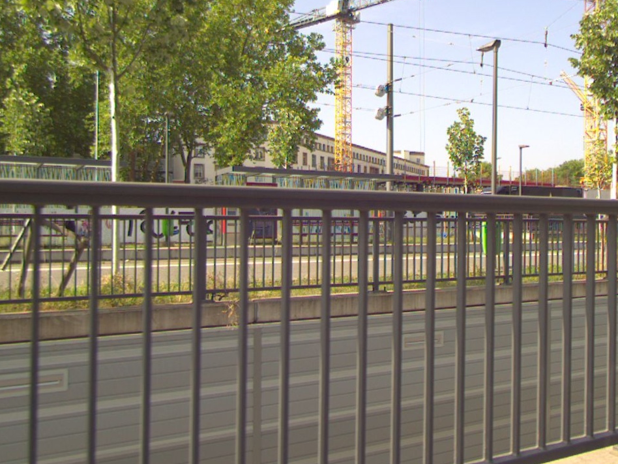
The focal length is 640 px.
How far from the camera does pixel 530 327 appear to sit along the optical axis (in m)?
10.0

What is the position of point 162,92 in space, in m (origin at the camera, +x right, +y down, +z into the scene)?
(-8.94, -8.22, 39.52)

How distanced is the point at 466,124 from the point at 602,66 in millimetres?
17767

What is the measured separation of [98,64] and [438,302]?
554 cm

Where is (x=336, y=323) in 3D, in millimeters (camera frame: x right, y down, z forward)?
(363, 1131, 8338)

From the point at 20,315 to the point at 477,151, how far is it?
2729cm

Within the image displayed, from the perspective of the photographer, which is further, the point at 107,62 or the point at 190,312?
the point at 107,62

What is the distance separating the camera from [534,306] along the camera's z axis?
33.0ft

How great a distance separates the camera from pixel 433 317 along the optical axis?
912 cm

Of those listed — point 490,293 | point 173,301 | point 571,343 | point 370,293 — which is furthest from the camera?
point 571,343

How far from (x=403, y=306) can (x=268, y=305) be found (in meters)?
2.03

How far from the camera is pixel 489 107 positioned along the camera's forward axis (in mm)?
13180

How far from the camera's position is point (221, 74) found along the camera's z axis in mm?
40255

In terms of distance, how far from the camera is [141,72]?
39.9m

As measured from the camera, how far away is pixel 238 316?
7645mm

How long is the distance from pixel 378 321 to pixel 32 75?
44.6m

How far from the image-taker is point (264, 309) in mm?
7906

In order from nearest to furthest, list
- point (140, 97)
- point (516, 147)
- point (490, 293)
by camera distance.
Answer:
point (490, 293), point (516, 147), point (140, 97)

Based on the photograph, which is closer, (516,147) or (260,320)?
(260,320)

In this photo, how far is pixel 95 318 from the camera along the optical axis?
7022 mm

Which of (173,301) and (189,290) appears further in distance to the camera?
(189,290)

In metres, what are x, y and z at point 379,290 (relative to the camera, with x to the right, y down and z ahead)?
(0.96, 0.76, 8.72)

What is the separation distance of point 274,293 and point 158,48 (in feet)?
11.8
